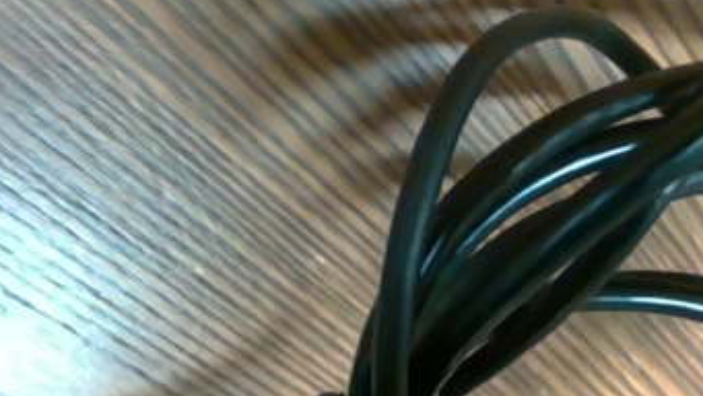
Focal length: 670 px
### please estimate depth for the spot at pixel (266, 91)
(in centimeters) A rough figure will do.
~13 centimeters.

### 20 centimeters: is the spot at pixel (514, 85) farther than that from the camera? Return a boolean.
False

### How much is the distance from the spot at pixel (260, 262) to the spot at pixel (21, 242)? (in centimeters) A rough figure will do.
~4 centimeters.

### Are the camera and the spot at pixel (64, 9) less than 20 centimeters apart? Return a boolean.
True

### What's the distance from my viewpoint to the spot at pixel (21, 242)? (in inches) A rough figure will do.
~5 inches.

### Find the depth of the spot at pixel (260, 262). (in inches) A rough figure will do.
~5 inches.

